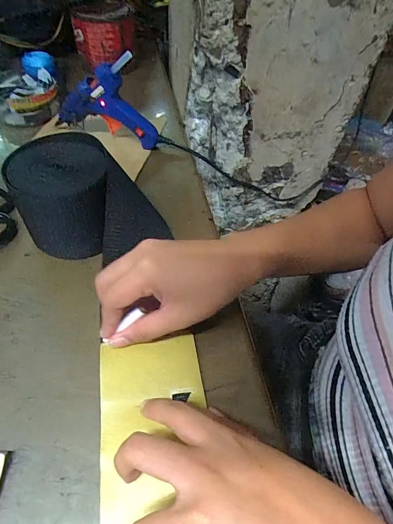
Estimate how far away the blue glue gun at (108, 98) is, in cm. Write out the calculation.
Edges: (59, 121), (150, 121)
Real size ≈ 11.7 cm
Size in pixels = 150 − 59 = 91 px
Focal length ≈ 320 px
Depth = focal length × real size / size in pixels = 320 × 11.7 / 91 = 41.1 cm
